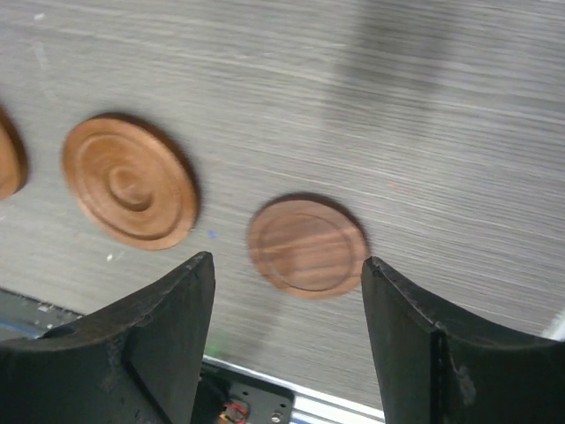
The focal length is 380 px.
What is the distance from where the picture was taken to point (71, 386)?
0.056 meters

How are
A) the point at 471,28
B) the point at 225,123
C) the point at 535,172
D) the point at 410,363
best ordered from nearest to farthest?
the point at 410,363
the point at 471,28
the point at 535,172
the point at 225,123

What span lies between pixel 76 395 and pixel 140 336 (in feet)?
0.074

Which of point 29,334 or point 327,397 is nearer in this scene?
point 327,397

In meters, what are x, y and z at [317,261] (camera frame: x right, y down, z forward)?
(0.026, 0.036, 0.276)

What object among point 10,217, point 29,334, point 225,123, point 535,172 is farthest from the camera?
point 29,334

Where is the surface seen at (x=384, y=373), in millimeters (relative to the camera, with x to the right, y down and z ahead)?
(30, 48, 112)

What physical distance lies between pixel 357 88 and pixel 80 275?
1.041ft

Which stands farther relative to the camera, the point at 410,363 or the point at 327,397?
the point at 327,397

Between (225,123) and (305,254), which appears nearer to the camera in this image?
(225,123)

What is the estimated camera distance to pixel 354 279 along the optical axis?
0.900 feet

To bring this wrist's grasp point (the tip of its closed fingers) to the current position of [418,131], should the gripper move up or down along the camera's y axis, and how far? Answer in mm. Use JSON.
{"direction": "up", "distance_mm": 66}

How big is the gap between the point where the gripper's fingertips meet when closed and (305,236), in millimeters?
119

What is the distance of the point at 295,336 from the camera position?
33.7 centimetres

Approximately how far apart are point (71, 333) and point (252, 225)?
0.201 metres

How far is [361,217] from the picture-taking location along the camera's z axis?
0.833 ft

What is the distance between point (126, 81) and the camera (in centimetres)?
25.0

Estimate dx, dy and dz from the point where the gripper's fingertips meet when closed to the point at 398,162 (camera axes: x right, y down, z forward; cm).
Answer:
(6.8, -4.9, 7.8)

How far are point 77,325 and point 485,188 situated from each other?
21.7 cm

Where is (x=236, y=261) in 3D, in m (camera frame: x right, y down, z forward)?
(-0.037, 0.039, 0.307)

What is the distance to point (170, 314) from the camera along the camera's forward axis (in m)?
0.098

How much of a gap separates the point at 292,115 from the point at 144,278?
0.706 ft

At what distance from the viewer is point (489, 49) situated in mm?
184

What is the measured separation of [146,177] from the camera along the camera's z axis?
0.902 ft

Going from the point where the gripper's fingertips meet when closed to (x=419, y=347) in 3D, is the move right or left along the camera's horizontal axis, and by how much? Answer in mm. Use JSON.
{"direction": "right", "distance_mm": 28}

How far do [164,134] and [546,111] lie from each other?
0.745ft

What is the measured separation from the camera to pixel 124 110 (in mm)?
262
